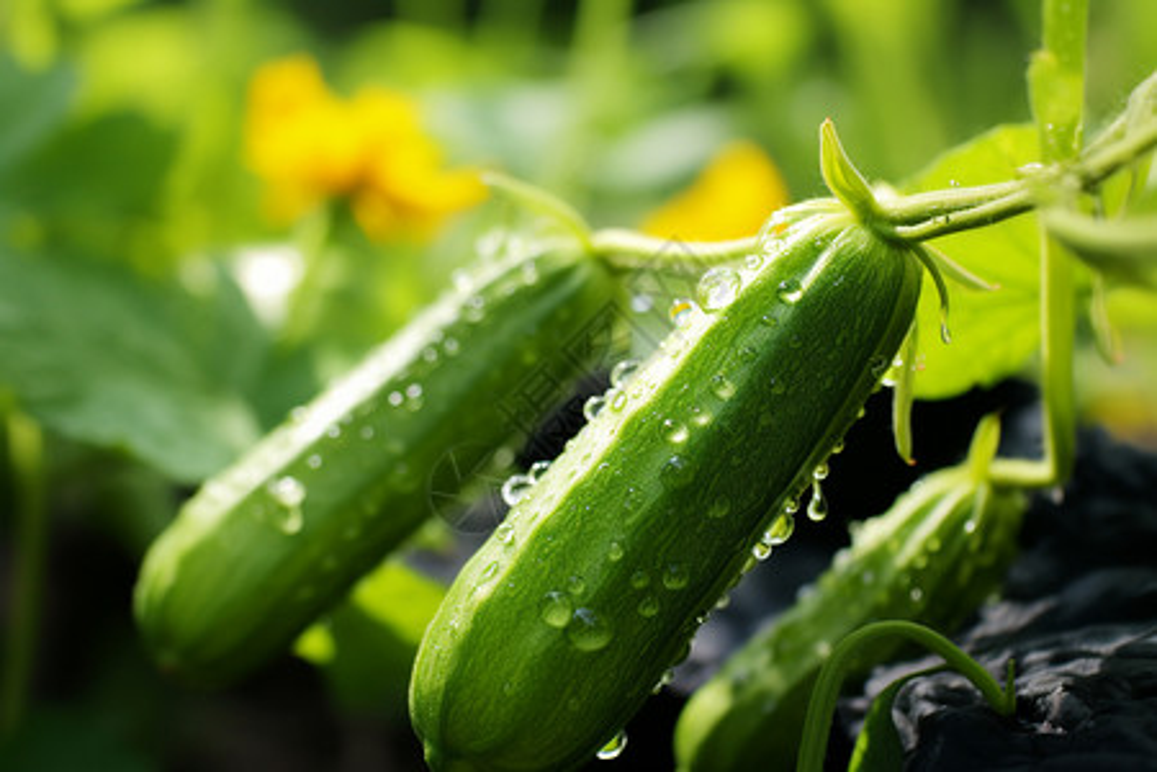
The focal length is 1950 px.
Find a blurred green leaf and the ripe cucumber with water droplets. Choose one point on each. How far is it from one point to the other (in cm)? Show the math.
Blurred green leaf: pixel (993, 261), depth ≈ 36.1 cm
Ripe cucumber with water droplets: pixel (363, 464), depth ≈ 36.5 cm
Gap across the image ≈ 12.3 cm
Depth gap = 36.5 - 36.1 = 0.4 cm
Distance = √(gap across the image² + depth gap²) = √(12.3² + 0.4²) = 12.3 cm
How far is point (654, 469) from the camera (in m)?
0.305
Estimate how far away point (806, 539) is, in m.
0.486
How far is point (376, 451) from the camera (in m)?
0.366
